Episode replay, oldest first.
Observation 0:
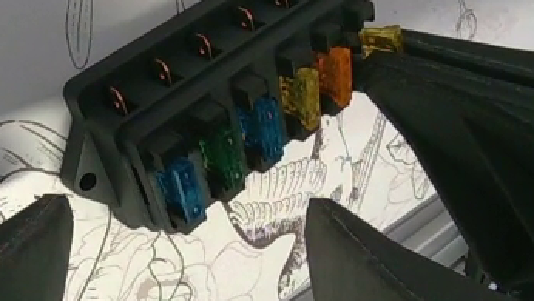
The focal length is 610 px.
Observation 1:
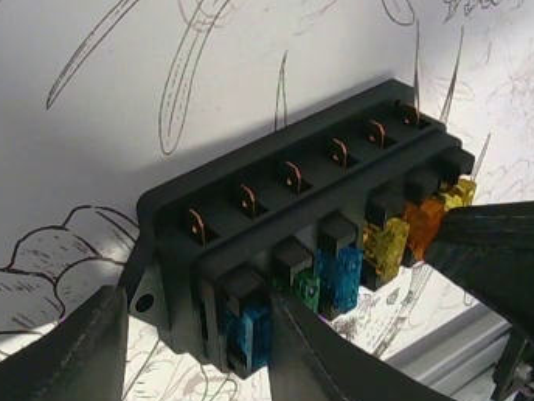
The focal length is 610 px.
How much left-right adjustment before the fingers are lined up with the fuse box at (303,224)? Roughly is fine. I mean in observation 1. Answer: About 0.03 metres right, I think.
